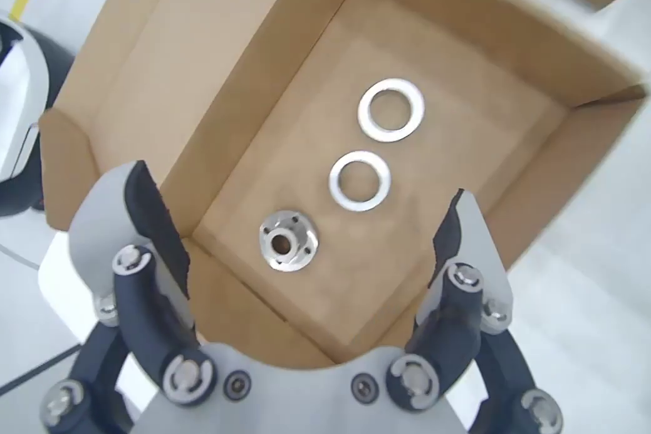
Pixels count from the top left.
How wide is the metal flanged hub near (289, 236) from the gripper's point of view? Measure in millimeters. -> 52mm
How wide do my fingers need to spread to hold the washer near (408, 89)? Measure in millimeters. -> 52mm
Based on this photo, what's the distance between the metal flanged hub near (289, 236) and the washer near (408, 89)? Measure in millimeters. -> 155mm
